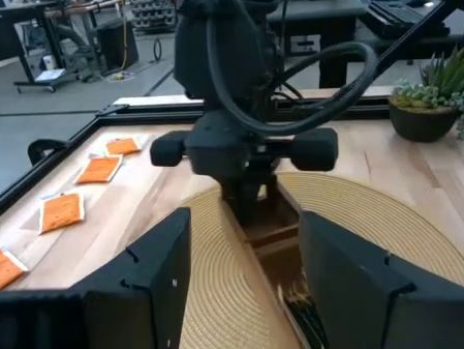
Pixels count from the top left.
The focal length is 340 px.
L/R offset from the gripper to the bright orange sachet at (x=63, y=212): 9 inches to the left
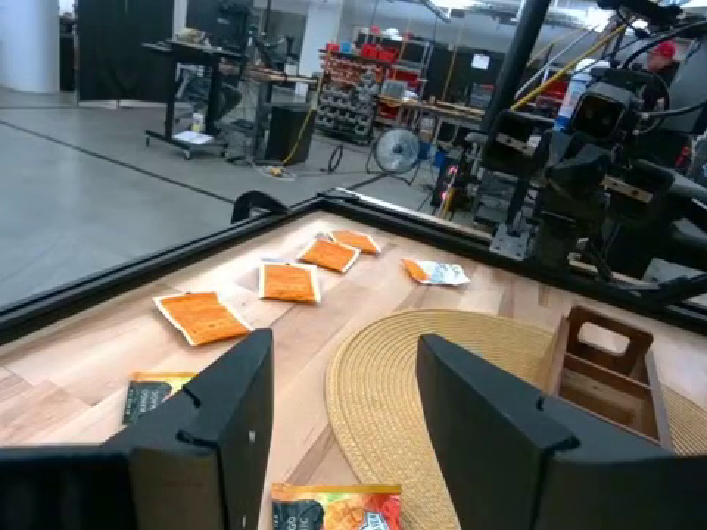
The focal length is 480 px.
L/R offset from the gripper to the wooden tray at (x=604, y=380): 8 inches to the right
